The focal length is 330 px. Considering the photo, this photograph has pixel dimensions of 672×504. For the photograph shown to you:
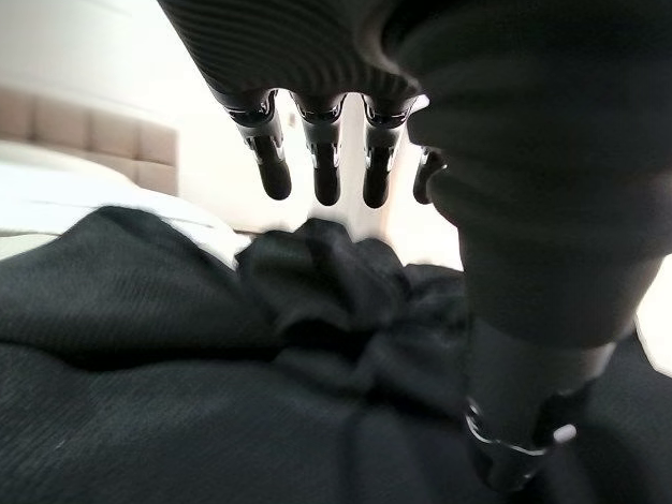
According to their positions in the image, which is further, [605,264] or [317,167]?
[317,167]

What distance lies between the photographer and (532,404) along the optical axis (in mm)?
69

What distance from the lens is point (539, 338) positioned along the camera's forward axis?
0.199 ft

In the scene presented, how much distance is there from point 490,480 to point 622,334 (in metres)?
0.050

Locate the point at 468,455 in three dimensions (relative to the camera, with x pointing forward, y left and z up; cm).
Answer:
(9.0, -3.7, -5.7)

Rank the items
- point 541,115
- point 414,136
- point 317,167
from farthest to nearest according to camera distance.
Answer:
point 317,167 → point 414,136 → point 541,115

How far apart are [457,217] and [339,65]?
0.045 meters

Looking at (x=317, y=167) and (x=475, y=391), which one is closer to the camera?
(x=475, y=391)

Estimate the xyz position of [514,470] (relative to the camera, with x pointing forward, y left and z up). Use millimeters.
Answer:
(79, -44, -54)

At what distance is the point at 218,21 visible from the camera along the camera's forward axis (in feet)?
0.219

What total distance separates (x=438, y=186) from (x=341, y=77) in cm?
3.9

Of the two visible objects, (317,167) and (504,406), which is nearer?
(504,406)

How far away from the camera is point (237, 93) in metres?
0.095

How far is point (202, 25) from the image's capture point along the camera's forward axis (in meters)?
0.068

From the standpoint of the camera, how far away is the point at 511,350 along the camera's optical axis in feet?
0.211

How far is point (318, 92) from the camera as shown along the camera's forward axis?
0.091 m

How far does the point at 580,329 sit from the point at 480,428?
3.6 cm

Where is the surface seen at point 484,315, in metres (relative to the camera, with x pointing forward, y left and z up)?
(0.065, -0.029, -0.013)

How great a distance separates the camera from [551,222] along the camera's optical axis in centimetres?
5.0

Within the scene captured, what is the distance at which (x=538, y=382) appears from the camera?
0.065 metres

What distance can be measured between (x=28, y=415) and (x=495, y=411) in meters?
0.101

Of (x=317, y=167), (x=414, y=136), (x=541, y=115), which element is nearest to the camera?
(x=541, y=115)

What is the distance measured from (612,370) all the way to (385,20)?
0.457 ft
